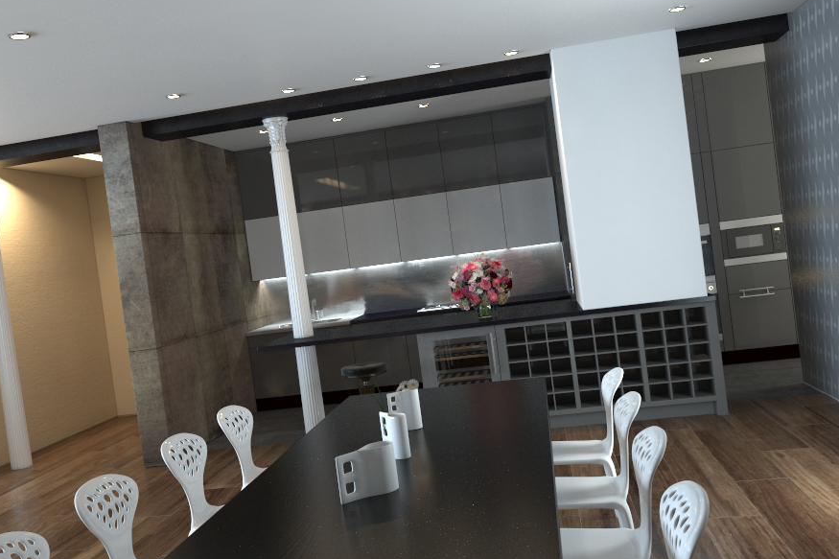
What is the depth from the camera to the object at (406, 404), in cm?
403.6
